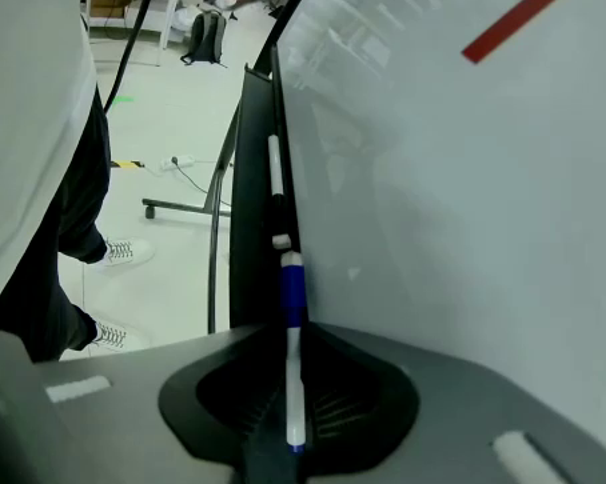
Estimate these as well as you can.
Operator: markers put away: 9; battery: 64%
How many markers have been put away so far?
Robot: 9 markers
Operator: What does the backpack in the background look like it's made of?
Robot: Fabric
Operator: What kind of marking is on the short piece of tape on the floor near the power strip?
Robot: Yellow and black stripes
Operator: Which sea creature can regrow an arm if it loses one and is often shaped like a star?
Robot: A starfish, also called a sea star, can regrow a lost arm.
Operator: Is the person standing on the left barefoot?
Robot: No, the person is wearing white lace-up shoes.
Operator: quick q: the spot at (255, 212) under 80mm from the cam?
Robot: No.
